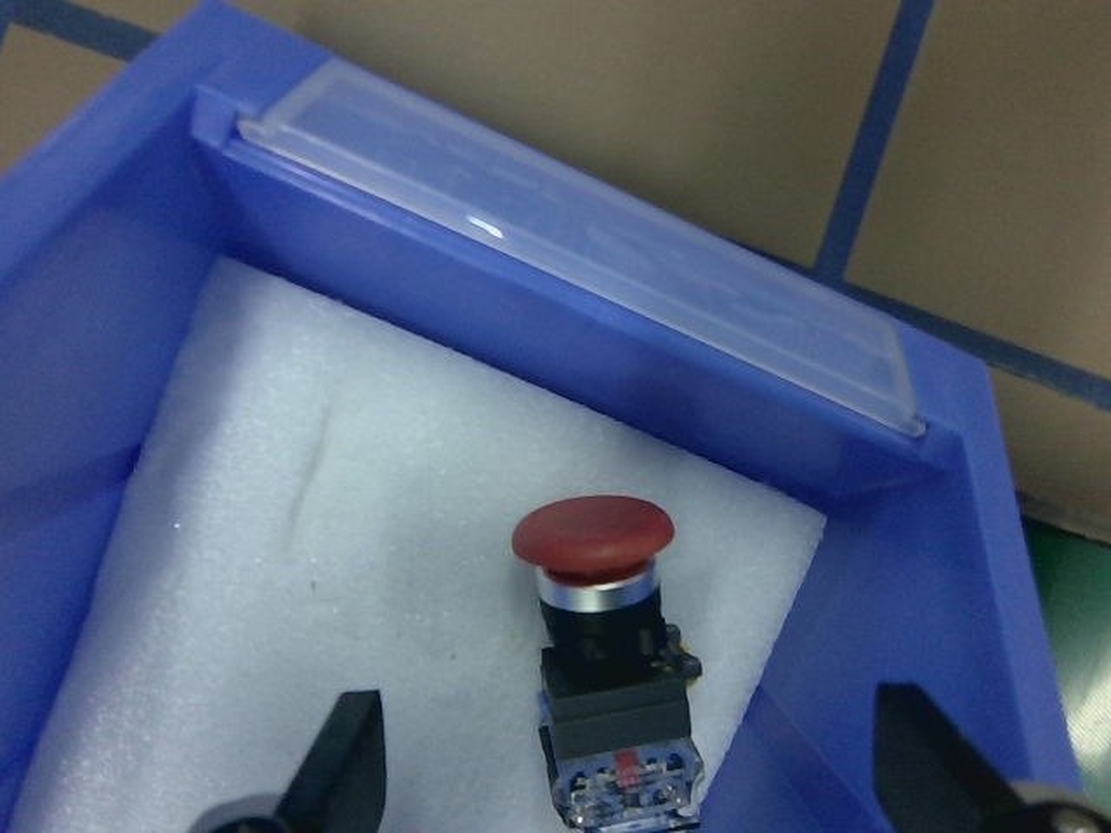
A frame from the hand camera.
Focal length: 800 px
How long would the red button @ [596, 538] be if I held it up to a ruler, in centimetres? 3.6cm
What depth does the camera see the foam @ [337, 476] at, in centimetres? 19.9cm
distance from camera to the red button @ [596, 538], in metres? 0.179m
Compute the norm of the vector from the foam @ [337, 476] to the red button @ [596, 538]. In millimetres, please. 67mm
